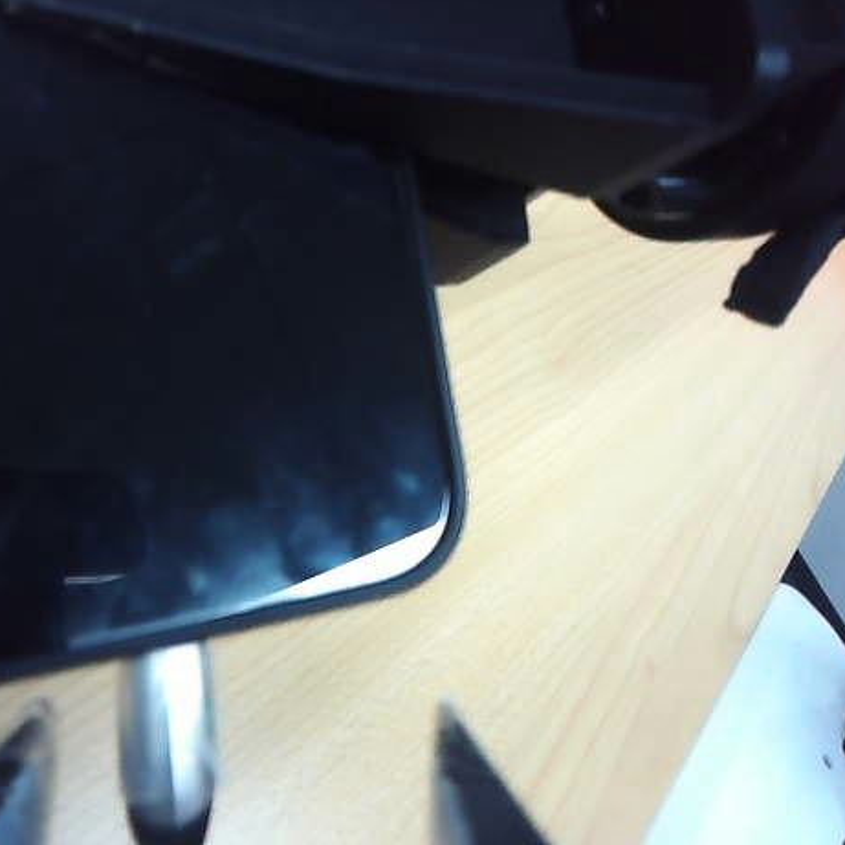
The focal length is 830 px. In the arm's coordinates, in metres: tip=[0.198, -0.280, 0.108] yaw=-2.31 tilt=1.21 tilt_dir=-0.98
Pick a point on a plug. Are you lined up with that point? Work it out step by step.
Plug: pixel (171, 737)
Spot straight below the gripper: (234, 741)
Gap right in the image ≈ -0.009 m
Gap up in the image ≈ -0.001 m
Image right, in the arm's axes = (cos(yaw), sin(yaw)) = (cos(-2.31), sin(-2.31)) = (-0.674, -0.739)
Image up, in the arm's axes = (-sin(yaw), cos(yaw)) = (0.739, -0.674)
Move = gap right × image right + gap up × image up = -0.009 × (-0.674, -0.739) + (-0.001) × (0.739, -0.674) = (0.005, 0.007) m
Target = tip + move = (0.198, -0.280) + (0.005, 0.007) = (0.203, -0.273) m
Distance to move = √(0.005² + 0.007²) = 0.009 m
Lined up (within 0.02 m)? 0.009 < 0.02, so yes
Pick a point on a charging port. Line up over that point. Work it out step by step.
Charging port: pixel (147, 638)
Spot straight below the gripper: (234, 741)
Gap right in the image ≈ -0.014 m
Gap up in the image ≈ 0.008 m
Image right, in the arm's axes = (cos(yaw), sin(yaw)) = (cos(-2.31), sin(-2.31)) = (-0.674, -0.739)
Image up, in the arm's axes = (-sin(yaw), cos(yaw)) = (0.739, -0.674)
Move = gap right × image right + gap up × image up = -0.014 × (-0.674, -0.739) + 0.008 × (0.739, -0.674) = (0.015, 0.005) m
Target = tip + move = (0.198, -0.280) + (0.015, 0.005) = (0.213, -0.275) m
Distance to move = √(0.015² + 0.005²) = 0.016 m
Lined up before the move (within 0.02 m)? 0.016 < 0.02, so yes
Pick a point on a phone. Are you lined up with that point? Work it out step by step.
Phone: pixel (85, 314)
Spot straight below the gripper: (234, 741)
Gap right in the image ≈ -0.032 m
Gap up in the image ≈ 0.038 m
Image right, in the arm's axes = (cos(yaw), sin(yaw)) = (cos(-2.31), sin(-2.31)) = (-0.674, -0.739)
Image up, in the arm's axes = (-sin(yaw), cos(yaw)) = (0.739, -0.674)
Move = gap right × image right + gap up × image up = -0.032 × (-0.674, -0.739) + 0.038 × (0.739, -0.674) = (0.050, -0.002) m
Target = tip + move = (0.198, -0.280) + (0.050, -0.002) = (0.248, -0.282) m
Distance to move = √(0.050² + (-0.002)²) = 0.050 m
Lined up (within 0.02 m)? 0.050 ≥ 0.02, so no
